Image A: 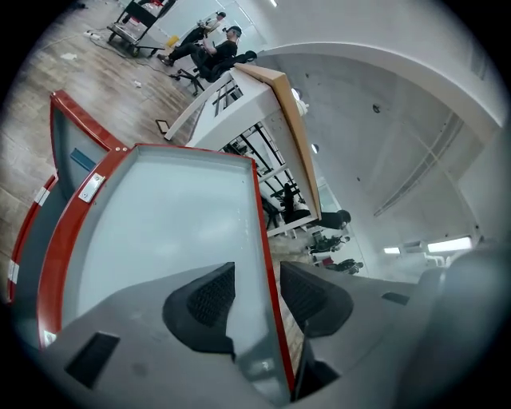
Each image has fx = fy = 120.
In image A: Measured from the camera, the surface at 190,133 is 107.5 cm away.
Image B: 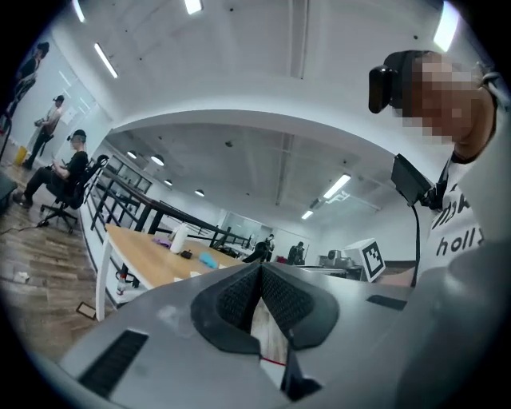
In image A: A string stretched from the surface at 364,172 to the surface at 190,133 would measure 527.0 cm.
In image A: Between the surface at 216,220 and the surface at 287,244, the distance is 259.4 cm.
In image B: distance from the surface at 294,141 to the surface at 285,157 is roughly 56.1 cm
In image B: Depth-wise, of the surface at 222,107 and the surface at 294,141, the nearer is the surface at 222,107.
